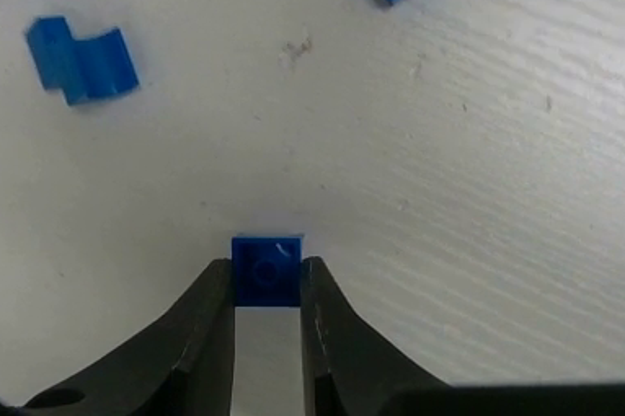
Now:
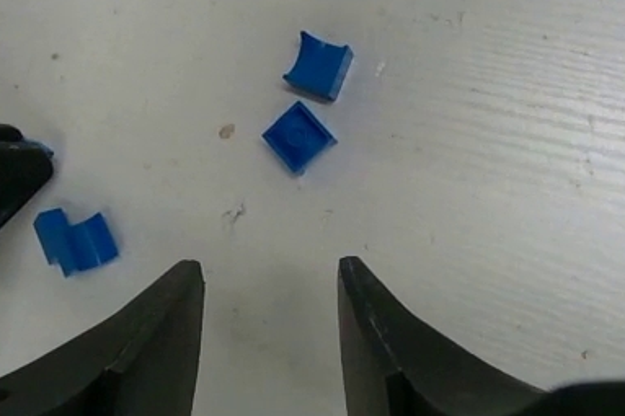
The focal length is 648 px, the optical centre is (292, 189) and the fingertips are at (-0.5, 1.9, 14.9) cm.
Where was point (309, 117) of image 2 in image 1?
out of view
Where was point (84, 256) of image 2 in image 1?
[94, 83]
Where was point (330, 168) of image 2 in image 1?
out of view
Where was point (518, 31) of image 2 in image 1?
out of view
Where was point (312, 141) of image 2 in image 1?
out of view
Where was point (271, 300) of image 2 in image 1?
[334, 163]
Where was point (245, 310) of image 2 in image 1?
[299, 173]
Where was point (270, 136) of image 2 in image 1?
out of view
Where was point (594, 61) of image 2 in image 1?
out of view
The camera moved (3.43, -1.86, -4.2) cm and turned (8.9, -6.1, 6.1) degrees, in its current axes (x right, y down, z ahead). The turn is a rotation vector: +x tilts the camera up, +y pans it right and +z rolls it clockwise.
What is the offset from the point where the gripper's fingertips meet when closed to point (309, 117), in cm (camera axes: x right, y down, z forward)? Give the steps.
Match in image 1: out of view, so can't triangulate
Depth ≈ 19.3 cm
Right of the camera = (x - centre x) × depth / focal length = (309 - 292) × 19.3 / 648 = 0.5 cm
Down from the camera = (y - centre y) × depth / focal length = (117 - 189) × 19.3 / 648 = -2.1 cm
Offset = (right, down, depth) - fingertips = (0.5, -2.1, 19.3) - (-0.5, 1.9, 14.9) = (1.0, -4.0, 4.4) cm
Would closing now pinch that exact spot? no
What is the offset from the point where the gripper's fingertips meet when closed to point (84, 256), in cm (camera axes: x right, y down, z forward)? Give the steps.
Match in image 1: (94, 83)
Lens distortion: small
With the camera's turn undone = (94, 83) rotated by (-8.9, 6.1, -6.1) degrees = (165, 203)
Disparity in x = 165 - 84 = 81 px
Pixels from centre = 165 - 292 = -127 px
Depth = (focal length × move right - pixels from centre × move ahead) / disparity = (648 × 3.43 - (-127) × (-4.2)) / 81 = (2222.64 - 533.4) / 81 = 1689.24 / 81 = 20.9 cm
Right of the camera = (x - centre x) × depth / focal length = (84 - 292) × 20.9 / 648 = -6.7 cm
Down from the camera = (y - centre y) × depth / focal length = (256 - 189) × 20.9 / 648 = 2.2 cm
Offset = (right, down, depth) - fingertips = (-6.7, 2.2, 20.9) - (-0.5, 1.9, 14.9) = (-6.2, 0.3, 6.0) cm
Would closing now pinch that exact spot? no
